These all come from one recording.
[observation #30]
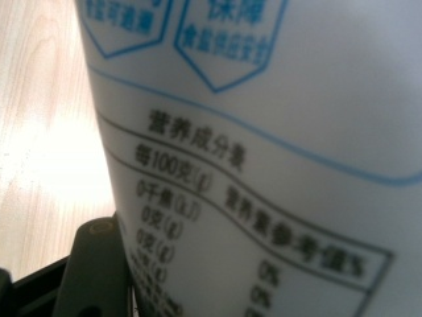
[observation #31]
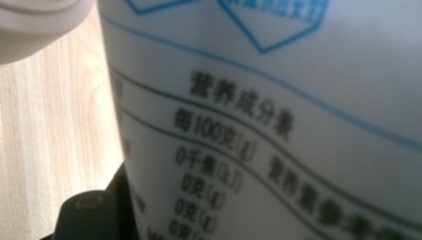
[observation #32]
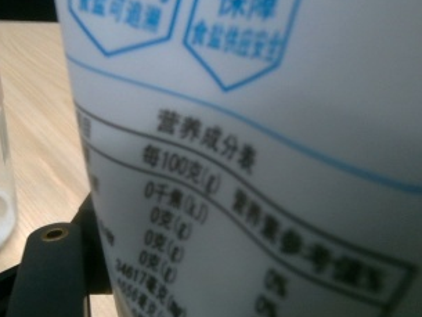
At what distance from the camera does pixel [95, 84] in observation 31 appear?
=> Approximately 21.8 centimetres.
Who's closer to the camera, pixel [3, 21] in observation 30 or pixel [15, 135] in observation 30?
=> Pixel [3, 21] in observation 30 is in front.
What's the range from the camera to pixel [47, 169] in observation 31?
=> 16.3 centimetres or so.
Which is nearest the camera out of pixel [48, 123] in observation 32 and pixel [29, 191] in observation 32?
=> Pretty sure it's pixel [29, 191] in observation 32.
